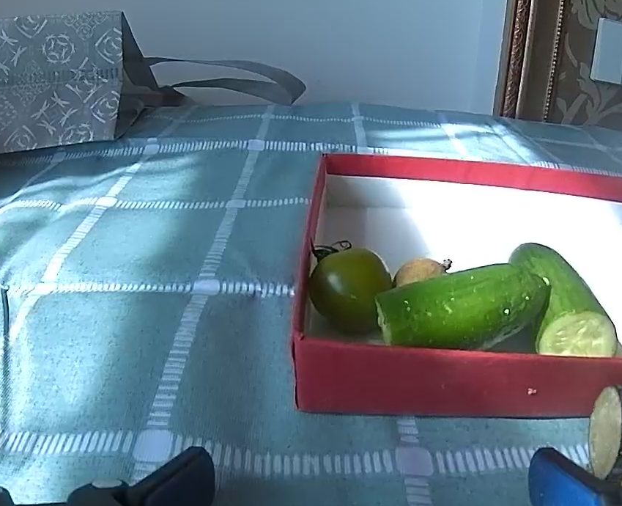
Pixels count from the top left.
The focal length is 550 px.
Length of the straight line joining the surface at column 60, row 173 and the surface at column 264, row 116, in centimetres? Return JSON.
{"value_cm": 21.5}

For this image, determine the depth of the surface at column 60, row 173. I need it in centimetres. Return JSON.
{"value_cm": 40.9}

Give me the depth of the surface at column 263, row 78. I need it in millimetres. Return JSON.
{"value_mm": 555}

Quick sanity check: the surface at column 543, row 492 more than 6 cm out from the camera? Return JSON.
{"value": true}

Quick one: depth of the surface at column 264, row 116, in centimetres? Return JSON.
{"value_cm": 54.1}

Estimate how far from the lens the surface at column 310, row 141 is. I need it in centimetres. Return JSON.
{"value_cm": 45.9}

